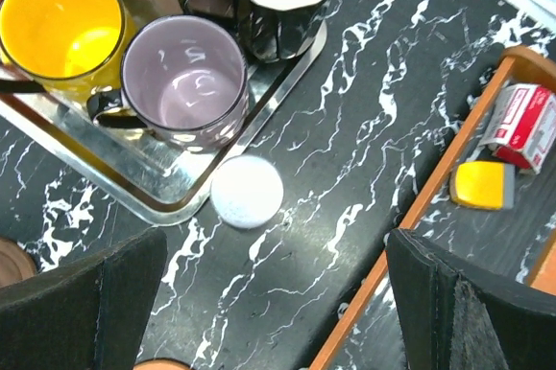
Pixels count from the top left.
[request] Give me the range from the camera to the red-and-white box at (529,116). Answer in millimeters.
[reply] 344
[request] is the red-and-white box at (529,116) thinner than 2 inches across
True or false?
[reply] false
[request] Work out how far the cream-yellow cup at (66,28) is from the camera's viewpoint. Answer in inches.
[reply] 12.5
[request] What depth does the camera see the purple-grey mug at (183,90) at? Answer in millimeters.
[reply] 347
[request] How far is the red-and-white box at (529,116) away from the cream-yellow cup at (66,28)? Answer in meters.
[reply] 0.416
